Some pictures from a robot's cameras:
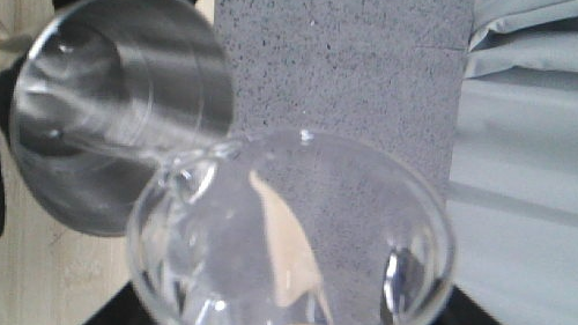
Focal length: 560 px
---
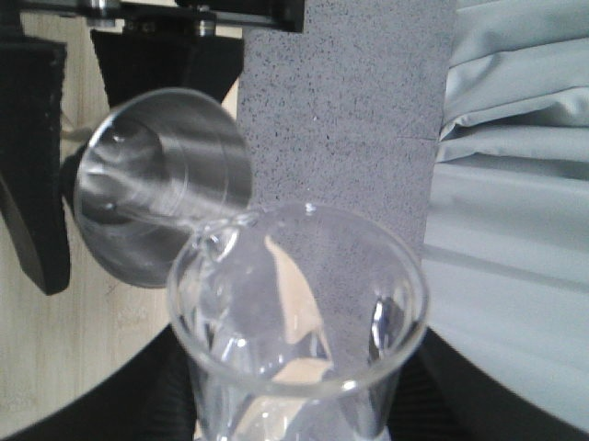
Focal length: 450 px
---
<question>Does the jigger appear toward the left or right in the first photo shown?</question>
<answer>left</answer>
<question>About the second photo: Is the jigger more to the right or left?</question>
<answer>left</answer>
